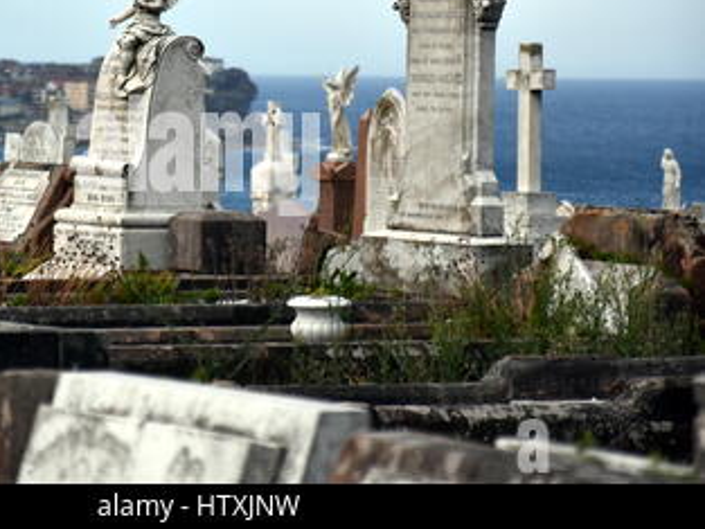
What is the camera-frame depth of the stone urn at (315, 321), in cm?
1343.8
